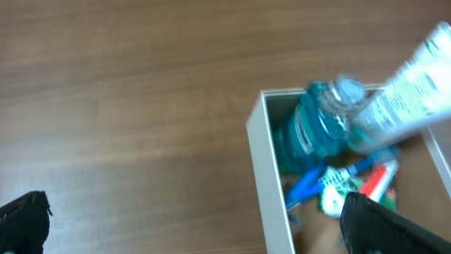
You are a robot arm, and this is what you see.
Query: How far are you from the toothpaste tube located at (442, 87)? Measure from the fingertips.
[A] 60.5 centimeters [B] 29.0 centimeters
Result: B
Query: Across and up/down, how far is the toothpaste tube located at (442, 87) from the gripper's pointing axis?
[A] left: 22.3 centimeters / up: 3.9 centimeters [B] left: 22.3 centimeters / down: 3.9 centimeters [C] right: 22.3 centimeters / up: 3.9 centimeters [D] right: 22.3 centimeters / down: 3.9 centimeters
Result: D
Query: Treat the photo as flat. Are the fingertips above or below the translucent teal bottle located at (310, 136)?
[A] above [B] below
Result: B
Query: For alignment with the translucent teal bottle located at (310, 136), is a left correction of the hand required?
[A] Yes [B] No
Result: B
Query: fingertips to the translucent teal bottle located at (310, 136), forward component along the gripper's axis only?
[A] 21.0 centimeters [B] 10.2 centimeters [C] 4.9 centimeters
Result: A
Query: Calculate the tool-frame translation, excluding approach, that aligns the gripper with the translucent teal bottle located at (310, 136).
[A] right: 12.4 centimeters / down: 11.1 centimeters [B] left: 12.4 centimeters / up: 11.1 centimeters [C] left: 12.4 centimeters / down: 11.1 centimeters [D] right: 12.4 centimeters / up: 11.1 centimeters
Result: A
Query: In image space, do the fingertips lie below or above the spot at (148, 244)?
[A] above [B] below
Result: A
